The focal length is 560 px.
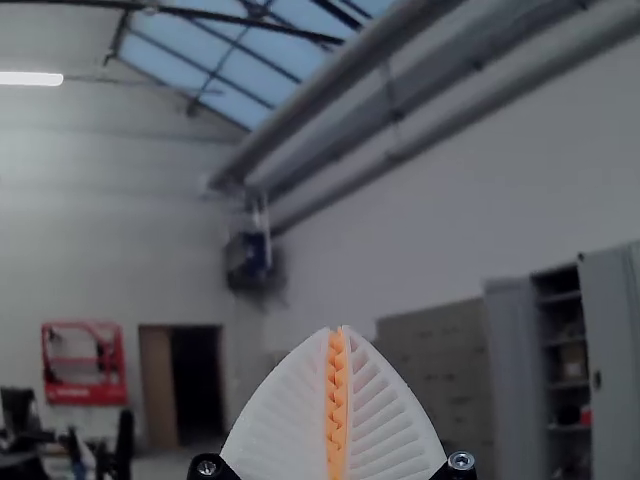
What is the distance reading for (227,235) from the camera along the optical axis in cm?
396.6
